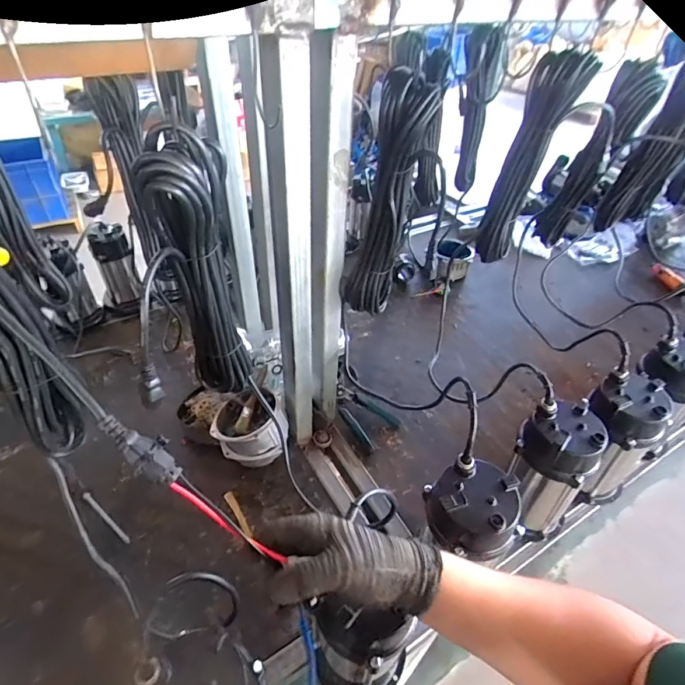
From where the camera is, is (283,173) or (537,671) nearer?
(537,671)

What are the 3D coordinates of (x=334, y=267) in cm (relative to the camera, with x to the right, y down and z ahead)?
(-1.3, -12.0, 69.9)

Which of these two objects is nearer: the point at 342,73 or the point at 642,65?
the point at 342,73

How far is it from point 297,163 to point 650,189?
83.6 centimetres

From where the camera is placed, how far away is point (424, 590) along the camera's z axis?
0.394 metres

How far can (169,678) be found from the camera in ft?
1.421

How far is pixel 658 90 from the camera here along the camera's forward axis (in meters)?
0.732

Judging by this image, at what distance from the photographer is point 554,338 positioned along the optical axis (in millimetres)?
1004

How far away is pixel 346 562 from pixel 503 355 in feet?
3.005

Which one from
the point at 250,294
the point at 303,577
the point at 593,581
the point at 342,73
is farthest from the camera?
the point at 593,581

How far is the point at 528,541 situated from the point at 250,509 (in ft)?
1.697

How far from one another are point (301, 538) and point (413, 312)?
3.225 ft

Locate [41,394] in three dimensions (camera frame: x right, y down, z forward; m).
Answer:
(-0.324, 0.056, 0.472)

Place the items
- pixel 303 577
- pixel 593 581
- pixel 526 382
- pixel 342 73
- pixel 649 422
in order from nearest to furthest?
pixel 303 577, pixel 342 73, pixel 649 422, pixel 526 382, pixel 593 581

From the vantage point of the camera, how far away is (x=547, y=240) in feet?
3.211

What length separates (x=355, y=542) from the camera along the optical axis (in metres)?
0.391

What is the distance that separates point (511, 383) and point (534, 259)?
0.667m

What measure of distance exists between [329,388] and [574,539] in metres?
1.337

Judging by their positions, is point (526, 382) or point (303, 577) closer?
point (303, 577)

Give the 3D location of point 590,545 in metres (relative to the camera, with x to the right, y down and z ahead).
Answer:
(0.929, 0.759, 1.641)

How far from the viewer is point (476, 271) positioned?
55.30 inches

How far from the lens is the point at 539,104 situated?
660mm

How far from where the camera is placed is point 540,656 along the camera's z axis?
0.390 meters
